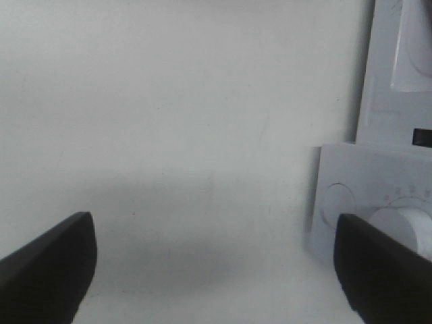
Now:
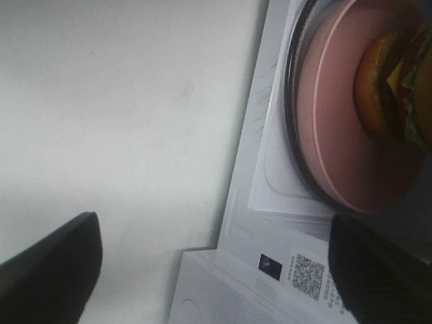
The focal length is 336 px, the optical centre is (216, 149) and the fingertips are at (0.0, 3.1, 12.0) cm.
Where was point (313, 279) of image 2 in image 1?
out of view
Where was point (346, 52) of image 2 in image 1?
out of view
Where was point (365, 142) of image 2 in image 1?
out of view
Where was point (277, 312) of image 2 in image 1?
out of view
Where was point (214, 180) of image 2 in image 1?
[344, 76]
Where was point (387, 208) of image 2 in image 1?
out of view
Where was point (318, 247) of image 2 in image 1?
out of view
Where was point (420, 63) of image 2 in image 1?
out of view
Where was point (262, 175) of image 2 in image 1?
[405, 55]
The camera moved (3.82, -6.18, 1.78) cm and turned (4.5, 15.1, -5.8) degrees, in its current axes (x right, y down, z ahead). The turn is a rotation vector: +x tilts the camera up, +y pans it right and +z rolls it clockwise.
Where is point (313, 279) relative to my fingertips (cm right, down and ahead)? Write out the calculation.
In image 1: out of view, so can't triangulate
Depth ≈ 18.5 cm
Right of the camera = (x − centre x) × depth ÷ focal length = (313 − 216) × 18.5 ÷ 336 = 5.3 cm
Down from the camera = (y − centre y) × depth ÷ focal length = (279 − 149) × 18.5 ÷ 336 = 7.2 cm
From the fingertips = (right, down, depth) − fingertips = (5.3, 7.2, 18.5) − (0.0, 3.1, 12.0) = (5.3, 4.1, 6.5) cm
Would closing now pinch that exact spot? no
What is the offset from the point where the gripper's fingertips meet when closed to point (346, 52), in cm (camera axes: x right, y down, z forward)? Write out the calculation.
In image 1: out of view, so can't triangulate
Depth ≈ 31.1 cm
Right of the camera ≈ 11.9 cm
Down from the camera ≈ -8.9 cm
From the fingertips = (right, down, depth) − fingertips = (11.9, -8.9, 31.1) − (0.0, 3.1, 12.0) = (11.9, -12.0, 19.1) cm
Would closing now pinch that exact spot? no
